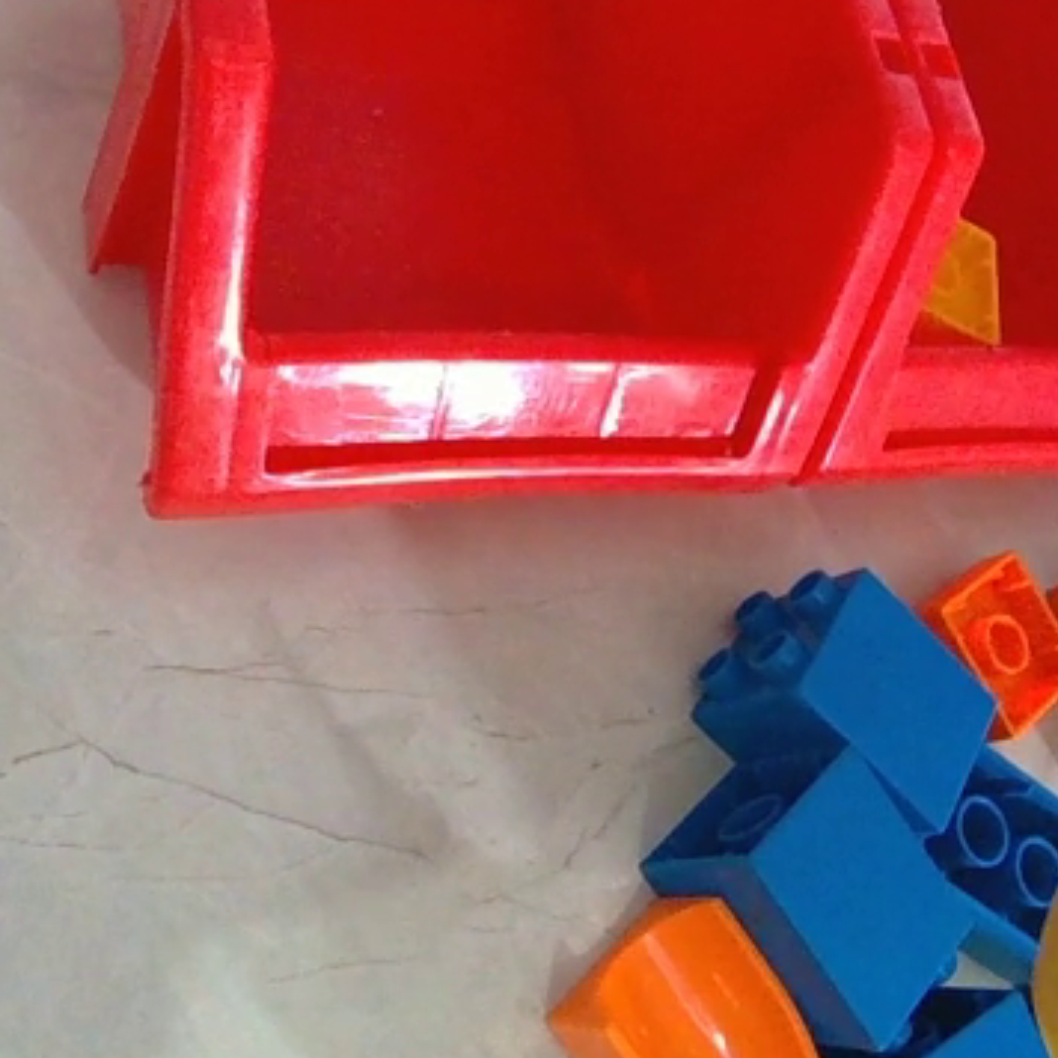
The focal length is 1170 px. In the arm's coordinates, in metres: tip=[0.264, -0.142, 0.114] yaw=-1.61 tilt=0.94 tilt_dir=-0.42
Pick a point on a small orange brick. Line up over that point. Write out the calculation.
Small orange brick: pixel (997, 619)
Spot straight below the gripper: (155, 969)
Error right in the image ≈ 0.175 m
Error up in the image ≈ 0.070 m
Image right, in the arm's axes = (cos(yaw), sin(yaw)) = (cos(-1.61), sin(-1.61)) = (-0.039, -0.999)
Image up, in the arm's axes = (-sin(yaw), cos(yaw)) = (0.999, -0.039)
Move = error right × image right + error up × image up = 0.175 × (-0.039, -0.999) + 0.070 × (0.999, -0.039) = (0.063, -0.178) m
Goal = tip + move = (0.264, -0.142) + (0.063, -0.178) = (0.327, -0.320) m
Length of the move = √(0.063² + (-0.178)²) = 0.189 m
Already lined up (within 0.02 m)? 0.189 ≥ 0.02, so no
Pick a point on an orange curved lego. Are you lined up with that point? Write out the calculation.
Orange curved lego: pixel (685, 1029)
Spot straight below the gripper: (155, 969)
Error right in the image ≈ 0.085 m
Error up in the image ≈ -0.011 m
Image right, in the arm's axes = (cos(yaw), sin(yaw)) = (cos(-1.61), sin(-1.61)) = (-0.039, -0.999)
Image up, in the arm's axes = (-sin(yaw), cos(yaw)) = (0.999, -0.039)
Move = error right × image right + error up × image up = 0.085 × (-0.039, -0.999) + (-0.011) × (0.999, -0.039) = (-0.014, -0.084) m
Goal = tip + move = (0.264, -0.142) + (-0.014, -0.084) = (0.250, -0.226) m
Length of the move = √((-0.014)² + (-0.084)²) = 0.085 m
Lined up (within 0.02 m)? 0.085 ≥ 0.02, so no
